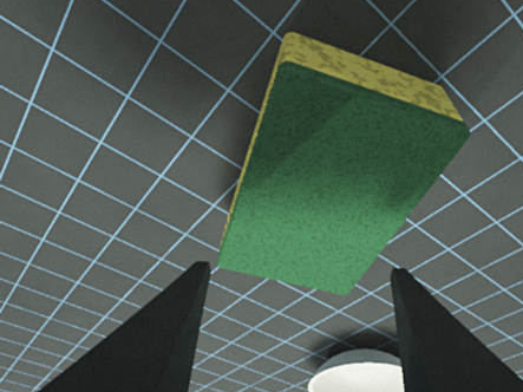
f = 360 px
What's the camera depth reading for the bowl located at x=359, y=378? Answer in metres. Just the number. 0.291
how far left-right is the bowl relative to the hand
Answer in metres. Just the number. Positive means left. -0.046
